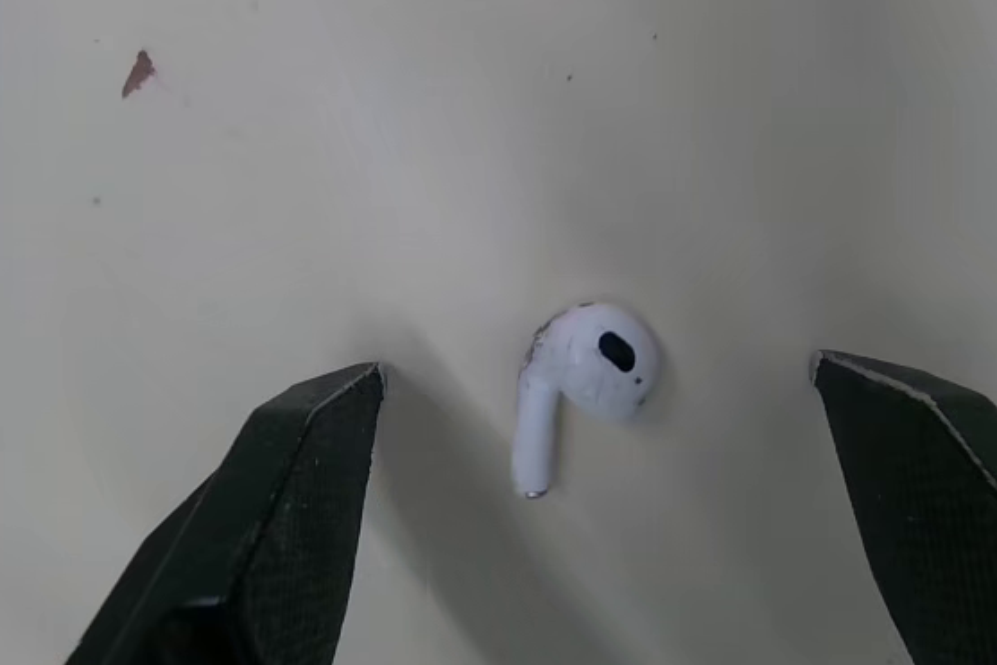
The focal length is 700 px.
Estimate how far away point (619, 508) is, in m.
0.11
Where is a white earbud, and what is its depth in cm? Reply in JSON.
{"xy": [574, 389], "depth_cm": 10.0}
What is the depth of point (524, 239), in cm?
10.0
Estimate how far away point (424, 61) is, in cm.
9.7
